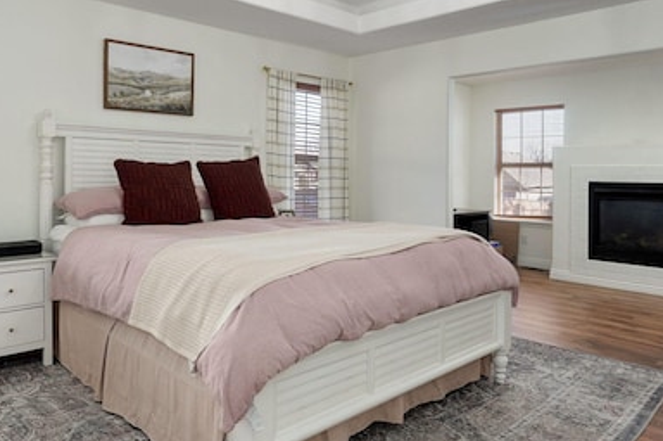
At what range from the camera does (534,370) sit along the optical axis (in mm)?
3388

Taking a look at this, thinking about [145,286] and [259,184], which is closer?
[145,286]

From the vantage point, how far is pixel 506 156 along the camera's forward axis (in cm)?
714

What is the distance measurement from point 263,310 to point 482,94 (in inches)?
239

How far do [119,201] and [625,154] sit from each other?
5126 millimetres

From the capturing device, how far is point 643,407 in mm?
2979

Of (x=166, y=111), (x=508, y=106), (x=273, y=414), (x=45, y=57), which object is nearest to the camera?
(x=273, y=414)

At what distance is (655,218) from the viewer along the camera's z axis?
19.4ft

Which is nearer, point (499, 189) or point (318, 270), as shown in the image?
point (318, 270)

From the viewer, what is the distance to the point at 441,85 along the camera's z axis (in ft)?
16.5

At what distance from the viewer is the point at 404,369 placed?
98.8 inches

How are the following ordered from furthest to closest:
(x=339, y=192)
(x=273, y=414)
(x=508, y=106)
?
(x=508, y=106), (x=339, y=192), (x=273, y=414)

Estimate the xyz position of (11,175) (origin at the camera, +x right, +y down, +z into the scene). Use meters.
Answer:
(-2.10, -0.29, 3.29)

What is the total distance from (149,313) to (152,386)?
0.33 meters

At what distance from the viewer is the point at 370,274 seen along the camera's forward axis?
7.46 ft

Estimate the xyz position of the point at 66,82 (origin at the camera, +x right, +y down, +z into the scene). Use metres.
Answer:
(-1.85, -0.96, 3.50)

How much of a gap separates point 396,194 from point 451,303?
2877 millimetres

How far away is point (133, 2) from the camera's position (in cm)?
366

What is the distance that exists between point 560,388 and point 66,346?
274cm

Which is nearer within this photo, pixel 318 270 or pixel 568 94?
pixel 318 270

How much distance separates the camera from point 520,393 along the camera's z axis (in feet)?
9.99

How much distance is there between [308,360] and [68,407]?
137 centimetres

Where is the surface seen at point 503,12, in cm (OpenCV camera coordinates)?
(130, -159, 418)
